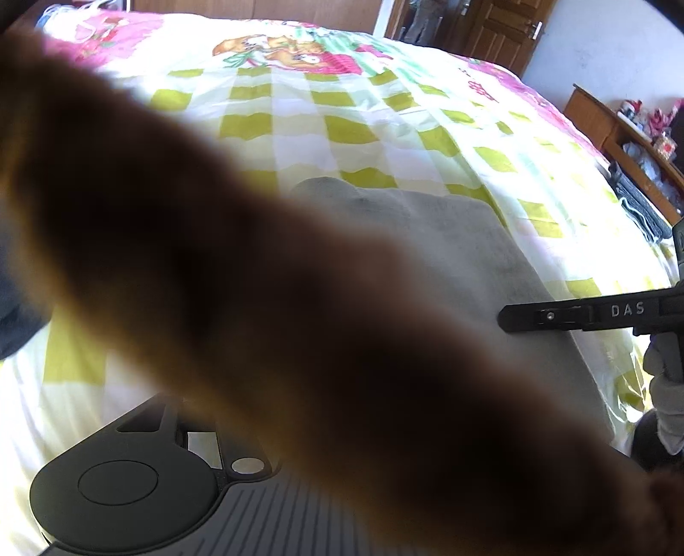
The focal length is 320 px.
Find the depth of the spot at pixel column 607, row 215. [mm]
377

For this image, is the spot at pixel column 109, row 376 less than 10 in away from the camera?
Yes

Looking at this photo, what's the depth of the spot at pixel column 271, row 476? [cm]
5.8

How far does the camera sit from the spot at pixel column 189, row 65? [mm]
399

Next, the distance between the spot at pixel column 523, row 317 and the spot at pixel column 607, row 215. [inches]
16.0

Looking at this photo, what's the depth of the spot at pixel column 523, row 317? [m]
0.178

